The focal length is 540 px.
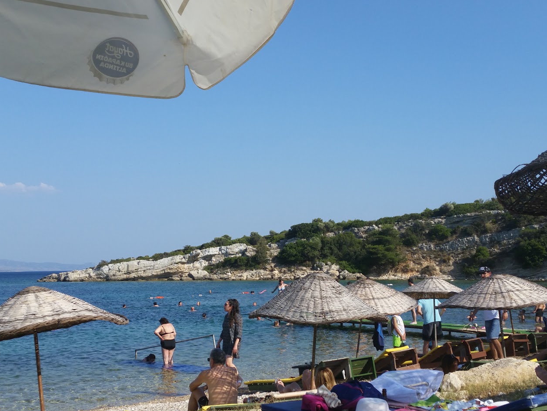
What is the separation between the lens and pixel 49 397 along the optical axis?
13.3 meters

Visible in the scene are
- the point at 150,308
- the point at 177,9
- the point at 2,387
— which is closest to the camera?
the point at 177,9

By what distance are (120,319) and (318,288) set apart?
3103 millimetres

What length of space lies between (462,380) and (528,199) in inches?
145

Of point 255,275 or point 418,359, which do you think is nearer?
point 418,359

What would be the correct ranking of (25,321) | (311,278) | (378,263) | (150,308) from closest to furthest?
(25,321) → (311,278) → (150,308) → (378,263)

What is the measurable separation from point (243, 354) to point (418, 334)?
8.48 meters

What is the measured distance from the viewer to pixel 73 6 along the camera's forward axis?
2.20m

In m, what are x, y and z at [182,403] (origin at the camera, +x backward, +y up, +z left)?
(-10.64, -3.94, 1.81)

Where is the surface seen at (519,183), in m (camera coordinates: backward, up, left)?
(-4.77, 0.20, -2.21)

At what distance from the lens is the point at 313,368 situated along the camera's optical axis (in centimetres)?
853

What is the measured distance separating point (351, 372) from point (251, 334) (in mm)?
17026

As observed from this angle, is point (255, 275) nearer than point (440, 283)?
No

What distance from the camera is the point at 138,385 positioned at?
1450 cm

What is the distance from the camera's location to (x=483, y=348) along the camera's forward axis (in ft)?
36.3

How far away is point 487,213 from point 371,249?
57.2 feet

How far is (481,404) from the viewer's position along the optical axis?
4778mm

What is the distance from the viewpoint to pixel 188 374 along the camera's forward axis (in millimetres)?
15792

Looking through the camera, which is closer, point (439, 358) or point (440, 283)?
point (439, 358)

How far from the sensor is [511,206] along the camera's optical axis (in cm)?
502

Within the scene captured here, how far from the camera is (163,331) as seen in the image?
16265mm

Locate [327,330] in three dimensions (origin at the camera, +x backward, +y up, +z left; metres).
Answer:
(-26.94, -6.31, -2.72)

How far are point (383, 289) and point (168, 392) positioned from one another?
606 centimetres
